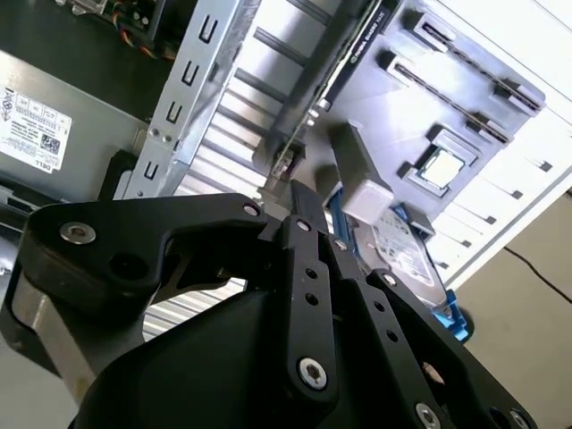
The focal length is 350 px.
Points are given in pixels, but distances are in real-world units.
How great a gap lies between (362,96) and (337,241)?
0.800ft

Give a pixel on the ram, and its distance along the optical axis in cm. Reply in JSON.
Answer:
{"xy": [451, 94], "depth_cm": 33.1}

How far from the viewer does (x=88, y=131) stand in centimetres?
20.2

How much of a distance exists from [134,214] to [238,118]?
0.285 m

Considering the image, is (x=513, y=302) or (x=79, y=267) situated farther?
(x=513, y=302)

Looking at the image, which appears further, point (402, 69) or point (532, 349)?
point (532, 349)

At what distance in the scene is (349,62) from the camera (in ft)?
0.821

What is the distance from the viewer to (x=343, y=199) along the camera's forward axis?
0.247 metres

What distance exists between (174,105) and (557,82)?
35.7cm

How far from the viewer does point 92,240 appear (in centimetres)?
7.0

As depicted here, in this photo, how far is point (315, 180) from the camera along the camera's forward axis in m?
0.381

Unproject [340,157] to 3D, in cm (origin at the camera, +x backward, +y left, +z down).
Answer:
(-32.0, -5.1, -5.1)

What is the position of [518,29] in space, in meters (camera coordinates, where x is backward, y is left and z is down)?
(-0.308, -0.206, -0.163)

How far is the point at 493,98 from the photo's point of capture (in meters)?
0.333

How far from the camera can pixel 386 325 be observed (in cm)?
8.5

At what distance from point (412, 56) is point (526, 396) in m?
2.355

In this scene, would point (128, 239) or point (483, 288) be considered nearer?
point (128, 239)

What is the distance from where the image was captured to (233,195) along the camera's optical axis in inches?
4.66
